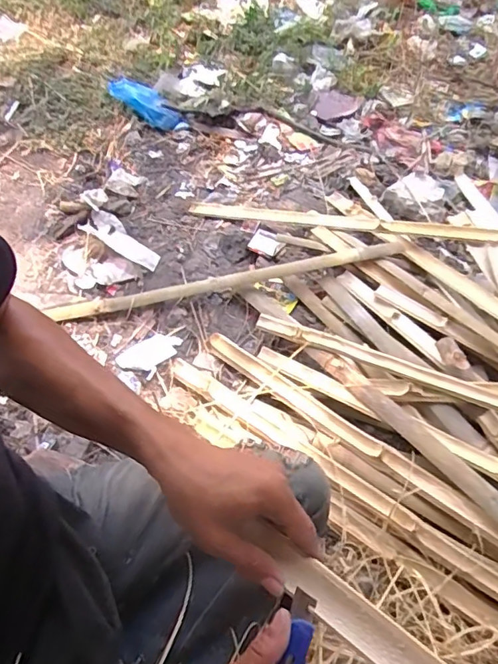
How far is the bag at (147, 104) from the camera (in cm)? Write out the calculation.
Opposite edges: (114, 80), (179, 129)
Real size ≈ 22.4 cm
Apparent size = √((179 − 114)² + (129 − 80)²) = 81 px
Focal length ≈ 520 px
Distance from the camera = focal length × real size / apparent size = 520 × 22.4 / 81 = 143.8 cm
